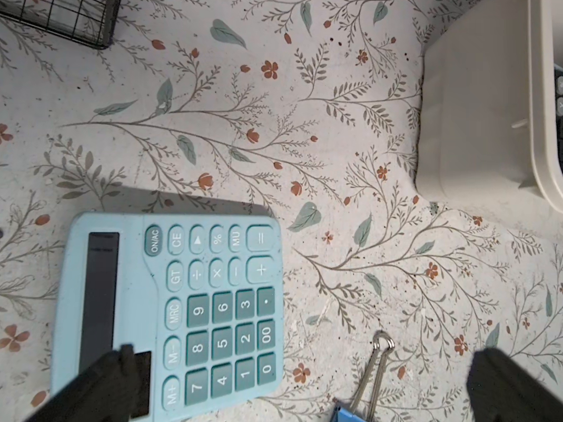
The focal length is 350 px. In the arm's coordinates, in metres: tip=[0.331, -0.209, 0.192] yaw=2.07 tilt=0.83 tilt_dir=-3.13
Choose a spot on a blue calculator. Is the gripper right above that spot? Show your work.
Blue calculator: pixel (169, 283)
Spot straight below the gripper: (188, 306)
Error right in the picture ≈ -0.013 m
Error up in the picture ≈ 0.014 m
Picture right, in the arm's axes = (cos(yaw), sin(yaw)) = (cos(2.07), sin(2.07)) = (-0.479, 0.878)
Picture up, in the arm's axes = (-sin(yaw), cos(yaw)) = (-0.878, -0.479)
Move = error right * picture right + error up * picture up = -0.013 * (-0.479, 0.878) + 0.014 * (-0.878, -0.479) = (-0.006, -0.018) m
Target = tip + move = (0.331, -0.209) + (-0.006, -0.018) = (0.325, -0.227) m
Distance to move = sqrt((-0.006)^2 + (-0.018)^2) = 0.019 m
Lined up (within 0.02 m)? 0.019 < 0.02, so yes
